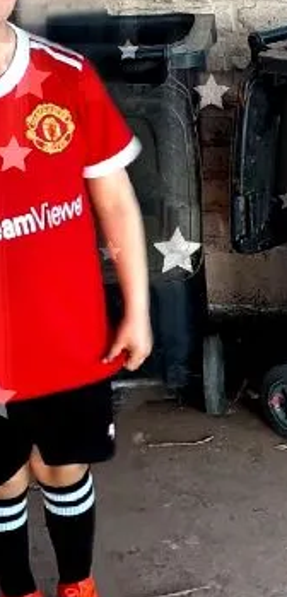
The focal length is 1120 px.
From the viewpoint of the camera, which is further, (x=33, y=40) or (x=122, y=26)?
(x=122, y=26)

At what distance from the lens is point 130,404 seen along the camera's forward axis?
115 inches

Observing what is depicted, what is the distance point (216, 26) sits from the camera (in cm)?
290

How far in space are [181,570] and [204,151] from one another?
4.06 feet

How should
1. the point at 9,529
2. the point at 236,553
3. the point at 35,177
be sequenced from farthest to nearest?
1. the point at 236,553
2. the point at 9,529
3. the point at 35,177

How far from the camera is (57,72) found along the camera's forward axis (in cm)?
165

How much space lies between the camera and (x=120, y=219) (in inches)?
70.0

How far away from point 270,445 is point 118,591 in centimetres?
65

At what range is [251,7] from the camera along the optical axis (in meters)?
2.90

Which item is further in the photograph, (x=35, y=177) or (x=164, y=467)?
(x=164, y=467)

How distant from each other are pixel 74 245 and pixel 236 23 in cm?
140

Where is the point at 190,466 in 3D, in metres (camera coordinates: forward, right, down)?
(2.63, 0.11, 0.39)

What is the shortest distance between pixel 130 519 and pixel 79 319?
829 millimetres

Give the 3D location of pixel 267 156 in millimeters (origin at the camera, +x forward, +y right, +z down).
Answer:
(2594, 282, -323)

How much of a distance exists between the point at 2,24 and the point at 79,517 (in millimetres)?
856

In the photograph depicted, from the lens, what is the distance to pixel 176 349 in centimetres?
282

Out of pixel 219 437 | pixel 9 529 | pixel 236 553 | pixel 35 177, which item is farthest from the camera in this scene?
pixel 219 437

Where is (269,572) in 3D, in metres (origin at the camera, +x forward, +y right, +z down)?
(2.23, 0.25, 0.55)

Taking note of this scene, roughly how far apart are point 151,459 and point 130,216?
1017mm

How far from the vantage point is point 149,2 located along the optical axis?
291 centimetres

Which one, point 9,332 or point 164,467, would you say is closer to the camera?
point 9,332

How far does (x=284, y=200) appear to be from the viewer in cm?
263

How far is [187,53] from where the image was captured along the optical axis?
2.50 m
